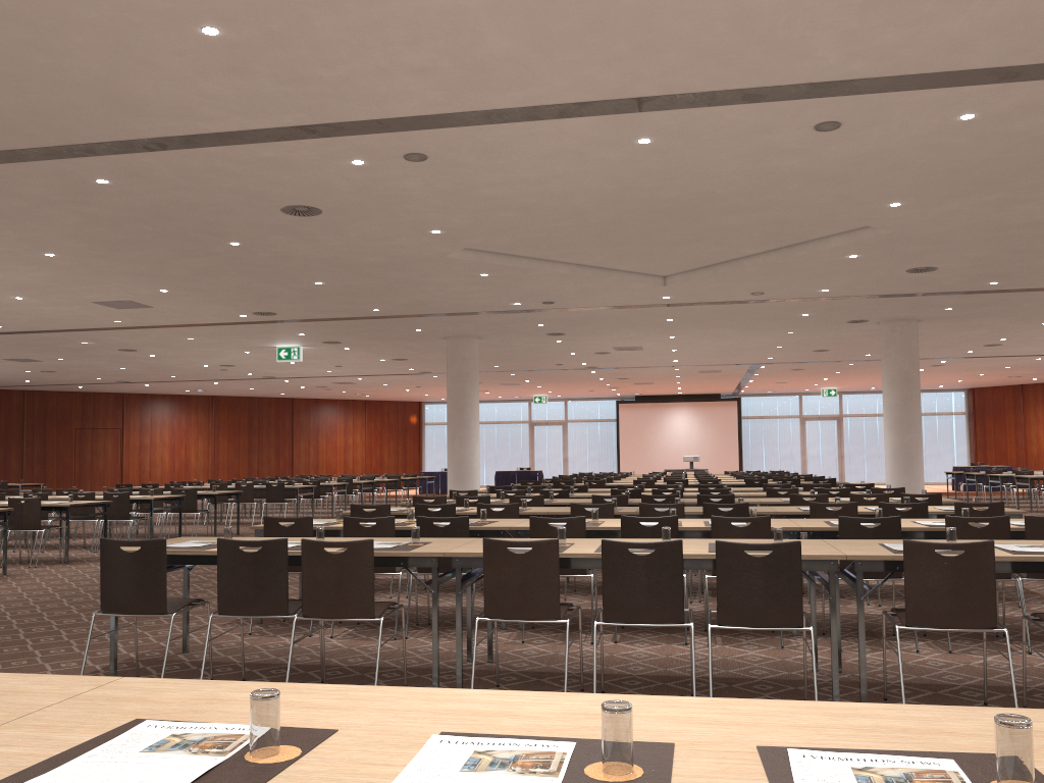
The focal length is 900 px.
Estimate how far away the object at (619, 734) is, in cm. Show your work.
Endpoints: (618, 699), (617, 778)
Real size ~ 13.6 cm
Apparent size = sqrt((618 - 617)**2 + (778 - 699)**2) = 79 px
Depth = focal length * real size / apparent size = 900 * 13.6 / 79 = 154.9 cm
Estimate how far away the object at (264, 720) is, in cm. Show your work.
Endpoints: (264, 688), (264, 758)
Real size ~ 13.1 cm
Apparent size = 758 - 688 = 70 px
Depth = focal length * real size / apparent size = 900 * 13.1 / 70 = 168.4 cm
